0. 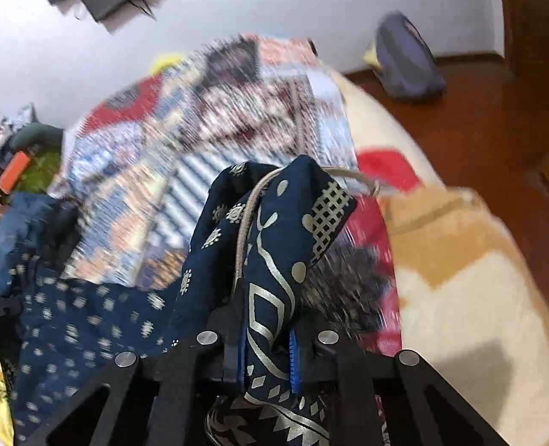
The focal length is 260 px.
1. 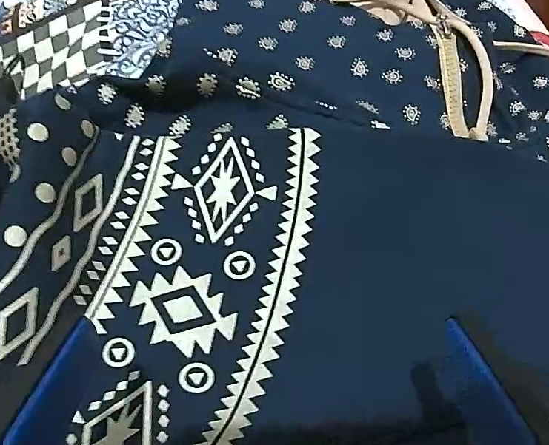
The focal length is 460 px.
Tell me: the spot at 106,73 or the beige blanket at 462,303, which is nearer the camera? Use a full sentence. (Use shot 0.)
Of the spot at 106,73 and the beige blanket at 462,303, the one in front from the camera's view is the beige blanket at 462,303.
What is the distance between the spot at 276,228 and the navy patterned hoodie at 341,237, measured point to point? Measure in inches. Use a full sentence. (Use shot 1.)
The distance from the spot at 276,228 to the navy patterned hoodie at 341,237 is 1.0 inches.
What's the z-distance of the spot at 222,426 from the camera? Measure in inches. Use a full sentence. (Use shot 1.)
The estimated depth of the spot at 222,426 from the camera is 5.4 inches.
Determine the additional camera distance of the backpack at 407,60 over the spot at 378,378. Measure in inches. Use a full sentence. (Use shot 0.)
Taking the spot at 378,378 as the reference, the backpack at 407,60 is farther away by 34.8 inches.
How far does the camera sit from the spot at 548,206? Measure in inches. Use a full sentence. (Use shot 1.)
The distance between the lens and the spot at 548,206 is 8.2 inches.
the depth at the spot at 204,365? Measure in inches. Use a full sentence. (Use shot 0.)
From the lens, the spot at 204,365 is about 2.7 inches away.
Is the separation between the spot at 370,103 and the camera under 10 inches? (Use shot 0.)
No.
